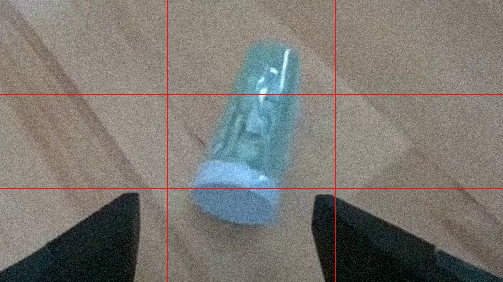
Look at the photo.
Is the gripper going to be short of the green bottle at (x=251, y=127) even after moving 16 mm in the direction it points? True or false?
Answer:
True
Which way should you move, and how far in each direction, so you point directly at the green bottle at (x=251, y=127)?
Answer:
8 mm right, 13 mm up
